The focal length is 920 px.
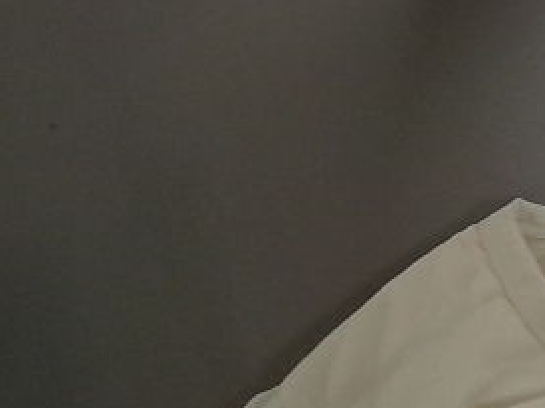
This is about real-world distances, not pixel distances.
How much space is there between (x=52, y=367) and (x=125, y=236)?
0.230 feet

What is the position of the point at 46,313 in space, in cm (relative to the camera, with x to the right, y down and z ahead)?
(-10.7, 5.2, 44.4)

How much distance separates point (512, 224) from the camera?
1.347 feet

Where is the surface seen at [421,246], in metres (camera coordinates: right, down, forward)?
(0.069, 0.020, 0.423)

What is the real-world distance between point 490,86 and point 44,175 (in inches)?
8.87

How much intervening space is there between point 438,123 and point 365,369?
12.6 cm

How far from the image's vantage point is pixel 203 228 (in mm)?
445

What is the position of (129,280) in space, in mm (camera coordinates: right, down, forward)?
(-68, 37, 442)

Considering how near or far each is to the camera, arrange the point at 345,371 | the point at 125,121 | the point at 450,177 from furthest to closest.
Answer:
the point at 125,121 → the point at 450,177 → the point at 345,371

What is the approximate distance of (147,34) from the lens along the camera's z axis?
1.598 feet

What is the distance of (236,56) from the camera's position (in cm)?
47.4

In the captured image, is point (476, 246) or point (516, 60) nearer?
point (476, 246)

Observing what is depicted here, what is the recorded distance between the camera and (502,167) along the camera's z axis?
1.408 feet

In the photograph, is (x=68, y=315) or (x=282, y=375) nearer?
(x=282, y=375)

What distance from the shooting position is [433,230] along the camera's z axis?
1.395 feet

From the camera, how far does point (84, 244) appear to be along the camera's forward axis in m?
0.453

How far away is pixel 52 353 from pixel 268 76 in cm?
17.1

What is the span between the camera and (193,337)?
0.427 meters

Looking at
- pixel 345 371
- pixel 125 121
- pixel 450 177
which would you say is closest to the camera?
pixel 345 371

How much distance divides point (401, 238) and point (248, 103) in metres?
0.105

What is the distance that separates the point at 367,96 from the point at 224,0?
0.309ft

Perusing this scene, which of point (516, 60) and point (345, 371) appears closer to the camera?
point (345, 371)

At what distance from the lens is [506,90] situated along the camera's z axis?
0.442m
